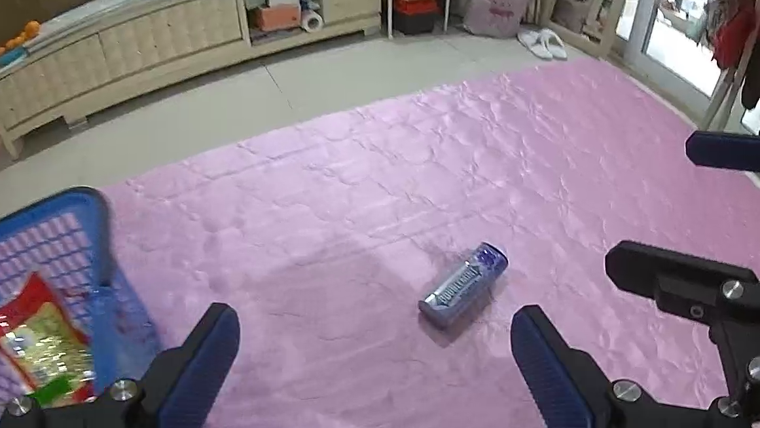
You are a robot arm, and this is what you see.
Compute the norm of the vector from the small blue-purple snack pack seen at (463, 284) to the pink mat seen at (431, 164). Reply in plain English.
Roughly 15.6cm in a straight line.
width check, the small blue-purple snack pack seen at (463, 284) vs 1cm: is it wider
Yes
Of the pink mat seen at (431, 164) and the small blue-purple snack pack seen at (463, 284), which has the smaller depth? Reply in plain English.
The closer one is the small blue-purple snack pack.
